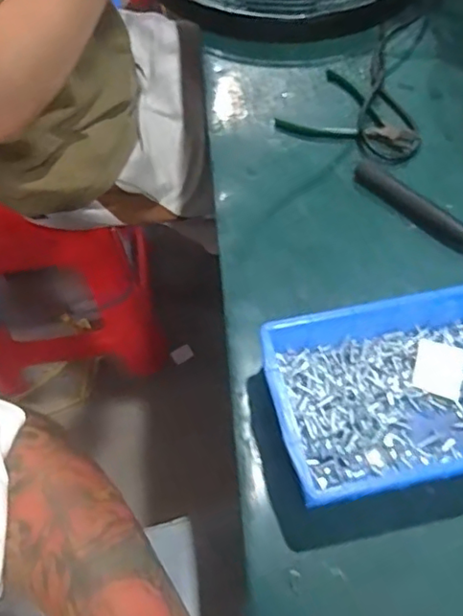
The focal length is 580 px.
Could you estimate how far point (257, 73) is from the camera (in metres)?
0.721

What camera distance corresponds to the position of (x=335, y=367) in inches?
19.60

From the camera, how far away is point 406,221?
0.603 metres

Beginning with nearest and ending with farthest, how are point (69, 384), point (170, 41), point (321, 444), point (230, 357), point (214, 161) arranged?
point (321, 444) < point (230, 357) < point (214, 161) < point (170, 41) < point (69, 384)

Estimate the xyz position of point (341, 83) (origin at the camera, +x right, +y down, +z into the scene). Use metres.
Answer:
(0.136, -0.277, 0.704)

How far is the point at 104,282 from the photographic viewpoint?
3.515 ft

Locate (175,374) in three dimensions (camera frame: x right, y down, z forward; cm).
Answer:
(-12.7, 14.7, 133.9)

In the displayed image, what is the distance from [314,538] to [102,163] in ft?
1.967

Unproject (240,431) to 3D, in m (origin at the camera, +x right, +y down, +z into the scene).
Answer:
(0.006, 0.099, 0.491)

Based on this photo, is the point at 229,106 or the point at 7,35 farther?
the point at 229,106

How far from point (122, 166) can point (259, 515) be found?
0.570 m

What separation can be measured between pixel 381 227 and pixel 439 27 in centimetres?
36.6

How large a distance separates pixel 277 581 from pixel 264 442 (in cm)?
9.6

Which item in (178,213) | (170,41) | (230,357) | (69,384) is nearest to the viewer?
(230,357)

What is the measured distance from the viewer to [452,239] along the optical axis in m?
0.588

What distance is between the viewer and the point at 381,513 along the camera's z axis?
18.04 inches

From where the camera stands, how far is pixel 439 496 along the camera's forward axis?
0.468m

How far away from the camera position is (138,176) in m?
0.865

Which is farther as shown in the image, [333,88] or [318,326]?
[333,88]

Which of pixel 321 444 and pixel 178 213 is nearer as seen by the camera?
pixel 321 444

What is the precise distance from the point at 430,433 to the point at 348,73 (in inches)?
18.53

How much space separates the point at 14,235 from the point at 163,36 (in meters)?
0.441

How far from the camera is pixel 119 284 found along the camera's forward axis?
3.597ft
